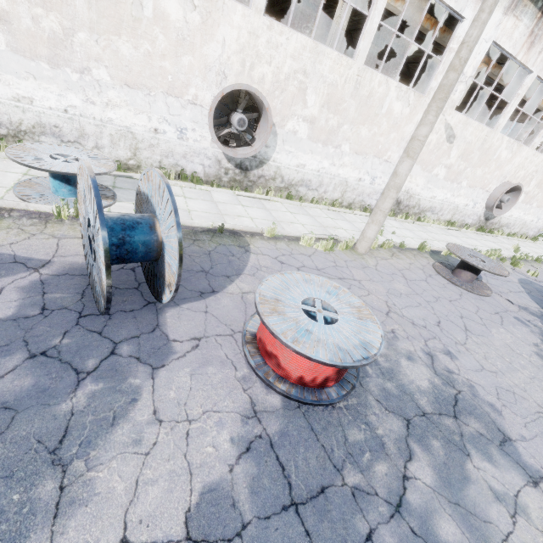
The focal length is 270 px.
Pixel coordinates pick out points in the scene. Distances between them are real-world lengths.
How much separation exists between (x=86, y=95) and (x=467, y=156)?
17345 millimetres

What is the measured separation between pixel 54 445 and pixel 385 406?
164 inches

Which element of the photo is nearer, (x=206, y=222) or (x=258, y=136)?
(x=206, y=222)

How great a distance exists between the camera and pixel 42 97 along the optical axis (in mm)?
7543

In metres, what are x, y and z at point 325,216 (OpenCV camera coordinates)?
(2.29, -2.32, 11.52)

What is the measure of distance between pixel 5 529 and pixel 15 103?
32.1ft

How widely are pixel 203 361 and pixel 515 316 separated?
9700mm

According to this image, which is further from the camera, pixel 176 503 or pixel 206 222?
pixel 206 222

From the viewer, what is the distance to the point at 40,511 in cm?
226

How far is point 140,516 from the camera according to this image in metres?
2.40

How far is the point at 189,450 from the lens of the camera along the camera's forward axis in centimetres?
294

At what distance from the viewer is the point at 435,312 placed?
23.5 ft

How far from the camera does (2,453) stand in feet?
8.16

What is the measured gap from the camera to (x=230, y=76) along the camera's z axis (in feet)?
28.9

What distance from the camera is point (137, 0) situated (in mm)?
7129

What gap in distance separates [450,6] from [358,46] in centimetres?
380

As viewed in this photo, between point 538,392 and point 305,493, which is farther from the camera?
point 538,392

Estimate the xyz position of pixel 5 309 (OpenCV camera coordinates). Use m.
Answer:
(-3.62, 0.51, 3.70)

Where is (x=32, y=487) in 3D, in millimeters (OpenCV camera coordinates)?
(-2077, 1878, 2361)

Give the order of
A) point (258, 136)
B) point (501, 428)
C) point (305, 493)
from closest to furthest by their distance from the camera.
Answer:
point (305, 493), point (501, 428), point (258, 136)

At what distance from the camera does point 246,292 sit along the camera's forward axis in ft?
18.2

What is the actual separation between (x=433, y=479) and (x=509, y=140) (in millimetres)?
18956

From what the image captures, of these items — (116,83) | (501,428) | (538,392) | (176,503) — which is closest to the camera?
(176,503)
